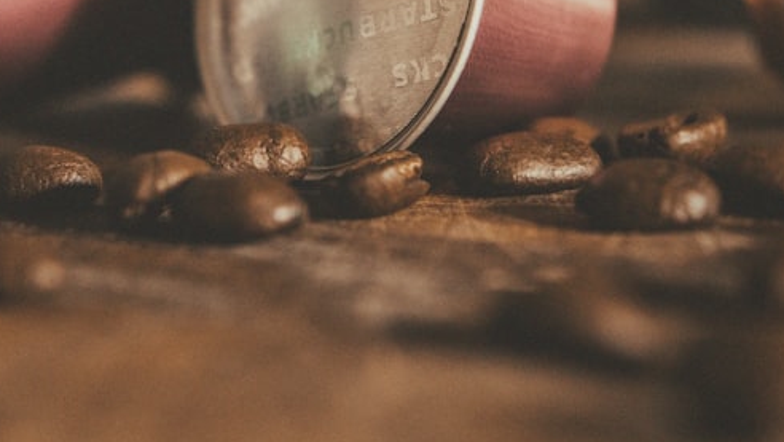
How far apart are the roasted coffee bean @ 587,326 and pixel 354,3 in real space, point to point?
roughly 2.2 in
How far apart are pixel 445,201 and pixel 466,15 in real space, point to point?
roughly 0.7 in
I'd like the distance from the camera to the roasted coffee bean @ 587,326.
roughly 7.0 in
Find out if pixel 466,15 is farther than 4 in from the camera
yes
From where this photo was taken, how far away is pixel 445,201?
roughly 8.6 in
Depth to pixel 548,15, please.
roughly 9.1 in
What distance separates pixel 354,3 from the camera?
roughly 9.0 in
